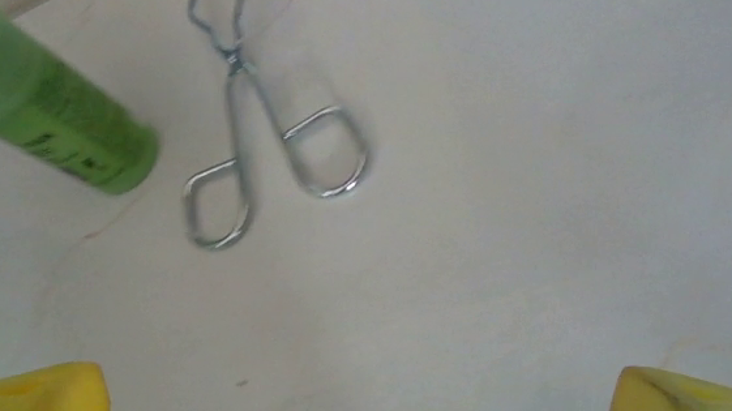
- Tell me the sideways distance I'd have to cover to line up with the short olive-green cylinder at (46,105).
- 14.6 cm to the left
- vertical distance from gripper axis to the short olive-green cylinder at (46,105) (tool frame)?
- 0.8 cm up
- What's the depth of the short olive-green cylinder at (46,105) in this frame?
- 23.8 cm
